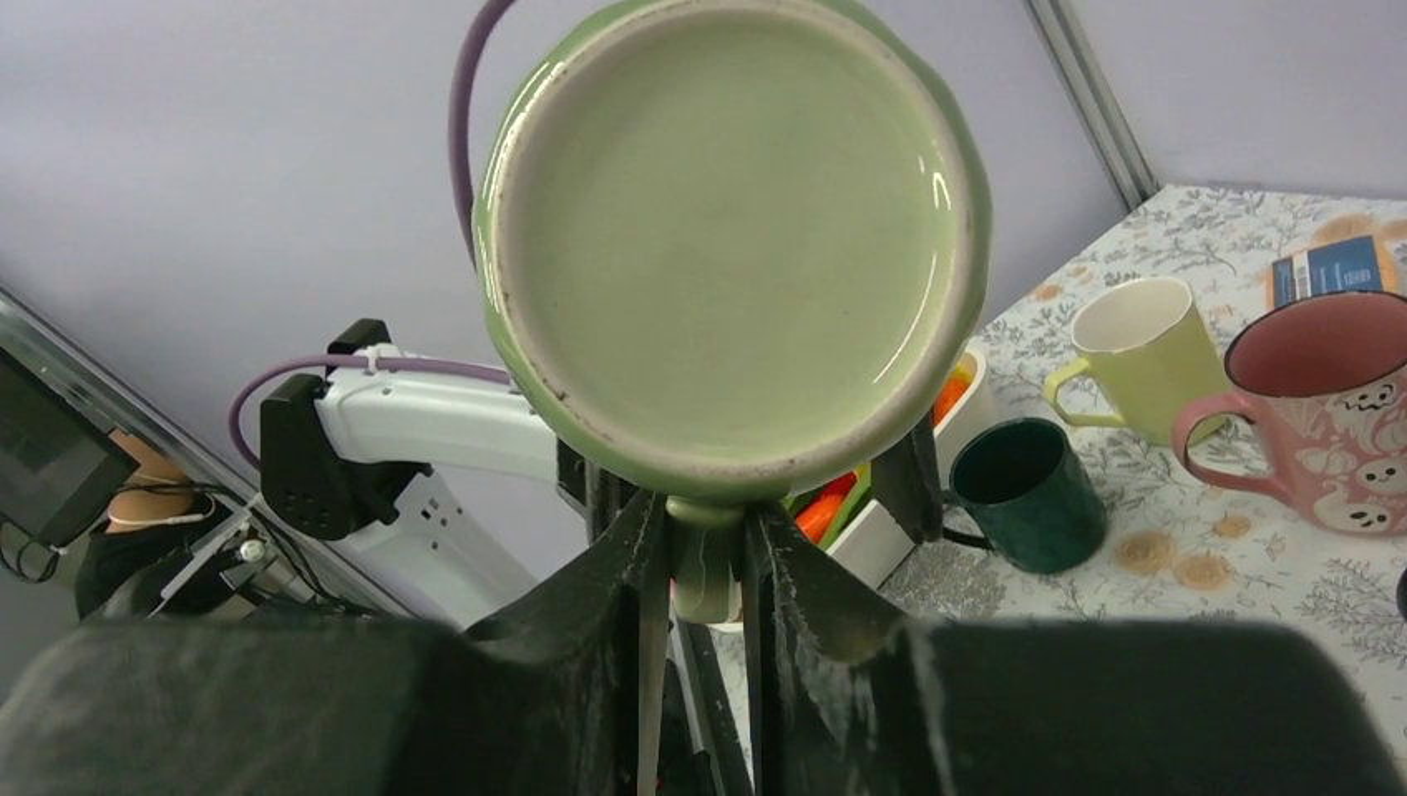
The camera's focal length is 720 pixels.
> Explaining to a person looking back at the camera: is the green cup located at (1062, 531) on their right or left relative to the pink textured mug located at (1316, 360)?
right
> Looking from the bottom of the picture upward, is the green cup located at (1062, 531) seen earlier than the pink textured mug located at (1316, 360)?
yes
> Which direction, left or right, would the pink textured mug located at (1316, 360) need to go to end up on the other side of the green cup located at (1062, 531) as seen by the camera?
left
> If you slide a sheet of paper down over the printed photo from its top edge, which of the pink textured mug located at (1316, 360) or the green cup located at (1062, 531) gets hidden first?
the pink textured mug
